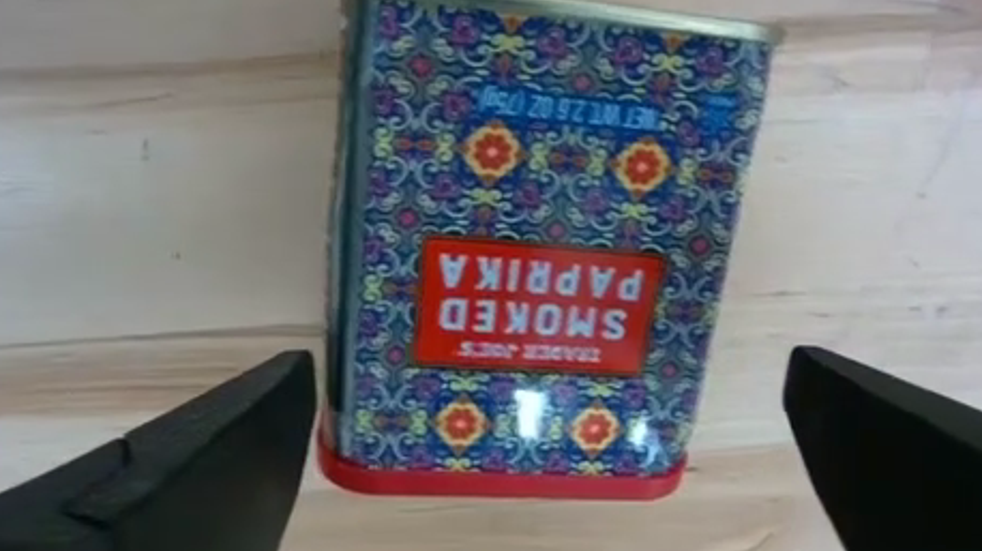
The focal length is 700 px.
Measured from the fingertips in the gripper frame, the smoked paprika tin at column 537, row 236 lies 0cm to the left, 2cm up and 1cm forward.
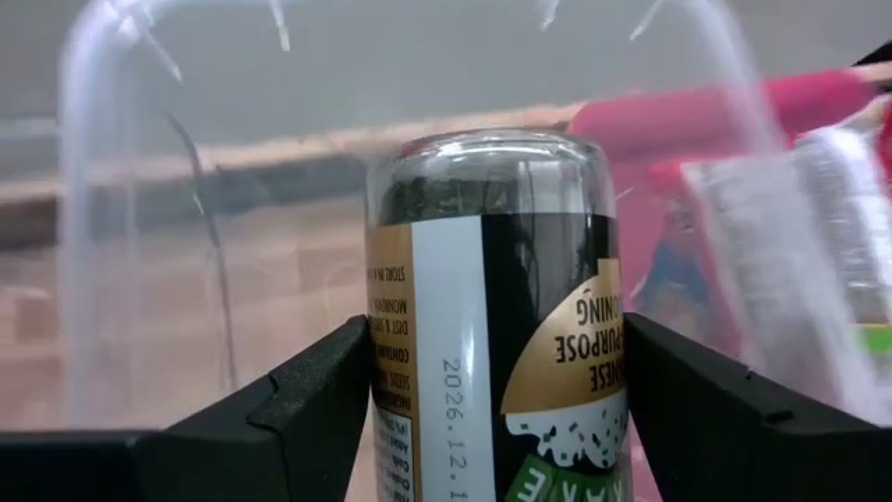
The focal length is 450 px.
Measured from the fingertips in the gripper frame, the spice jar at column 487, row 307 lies 0cm to the left, 2cm up and 2cm back.
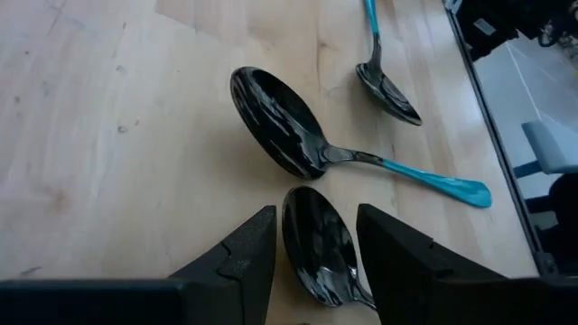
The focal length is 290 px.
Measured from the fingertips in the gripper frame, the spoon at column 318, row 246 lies 0cm to the left, 1cm down and 1cm back.
